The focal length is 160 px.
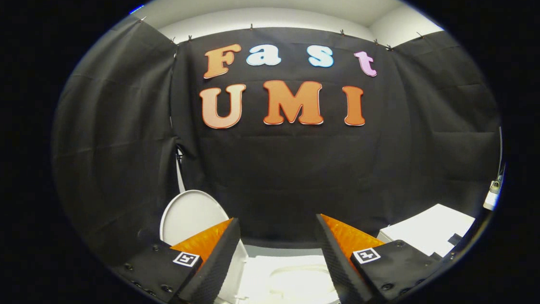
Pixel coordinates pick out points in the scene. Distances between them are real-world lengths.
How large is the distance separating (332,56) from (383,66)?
534mm

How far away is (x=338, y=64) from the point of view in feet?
3.205

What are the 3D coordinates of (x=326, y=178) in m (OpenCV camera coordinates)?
(0.408, 0.224, 1.079)

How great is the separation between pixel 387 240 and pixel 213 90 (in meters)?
1.475

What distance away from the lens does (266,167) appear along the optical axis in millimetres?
1106

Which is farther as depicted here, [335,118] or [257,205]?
[257,205]

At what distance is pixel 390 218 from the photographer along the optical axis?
1.053 meters

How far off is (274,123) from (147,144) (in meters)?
0.927

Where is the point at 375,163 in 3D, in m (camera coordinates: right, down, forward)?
(0.831, 0.099, 1.040)

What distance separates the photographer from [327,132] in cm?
103.7

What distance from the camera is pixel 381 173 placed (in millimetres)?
1035

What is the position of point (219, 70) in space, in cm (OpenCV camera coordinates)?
(-40.5, -74.0, 104.1)

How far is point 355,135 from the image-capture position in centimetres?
102.9

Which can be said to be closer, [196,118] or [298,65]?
[298,65]

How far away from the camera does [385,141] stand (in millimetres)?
1007

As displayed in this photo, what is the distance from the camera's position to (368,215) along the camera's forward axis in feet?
3.597

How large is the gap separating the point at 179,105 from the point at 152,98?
10.50 inches

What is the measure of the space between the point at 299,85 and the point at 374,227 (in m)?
1.599

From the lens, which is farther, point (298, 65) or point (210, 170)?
point (210, 170)

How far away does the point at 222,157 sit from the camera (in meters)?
1.143

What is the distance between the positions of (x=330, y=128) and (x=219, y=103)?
826 mm
